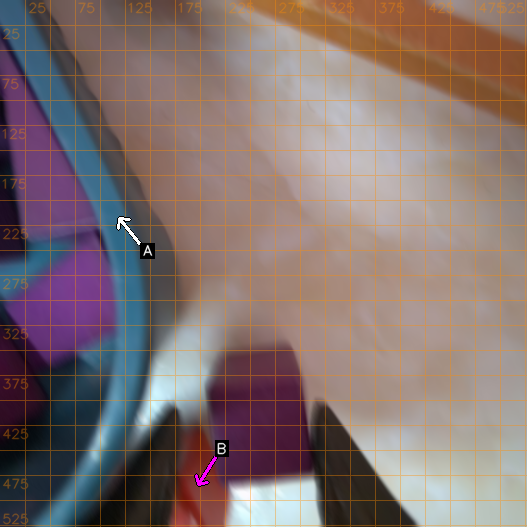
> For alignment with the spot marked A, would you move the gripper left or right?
left
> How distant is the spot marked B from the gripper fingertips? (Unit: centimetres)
2.5 centimetres
